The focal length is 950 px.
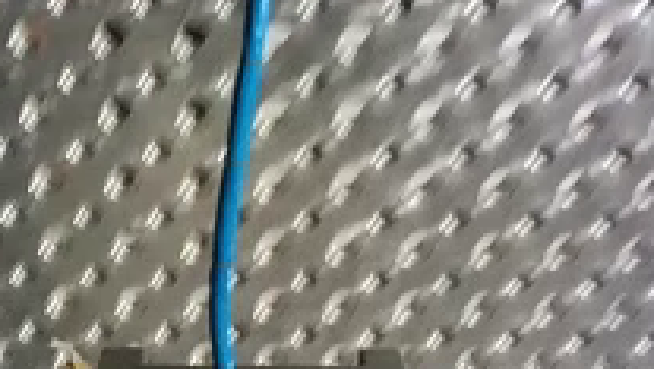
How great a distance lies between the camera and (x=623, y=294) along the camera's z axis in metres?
0.276

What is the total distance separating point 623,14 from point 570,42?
0.013 m

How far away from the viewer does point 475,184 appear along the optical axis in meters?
0.257

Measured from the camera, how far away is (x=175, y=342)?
0.903 feet

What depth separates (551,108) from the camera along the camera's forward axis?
24.8 centimetres

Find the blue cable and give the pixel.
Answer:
[248,127]

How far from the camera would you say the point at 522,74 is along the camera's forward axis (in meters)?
0.244

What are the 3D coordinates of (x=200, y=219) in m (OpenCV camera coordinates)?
(-0.034, 0.009, 0.257)

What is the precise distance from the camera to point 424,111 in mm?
246

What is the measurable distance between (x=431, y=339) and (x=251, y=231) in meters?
0.064

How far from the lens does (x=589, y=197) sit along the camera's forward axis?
0.261 metres

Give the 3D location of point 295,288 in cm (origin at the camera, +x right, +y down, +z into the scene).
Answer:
(-0.9, 3.0, 26.9)

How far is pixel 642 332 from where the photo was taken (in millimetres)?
282

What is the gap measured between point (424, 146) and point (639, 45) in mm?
56

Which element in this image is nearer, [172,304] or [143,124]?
[143,124]

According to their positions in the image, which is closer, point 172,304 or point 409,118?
point 409,118

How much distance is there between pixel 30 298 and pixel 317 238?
0.084 m
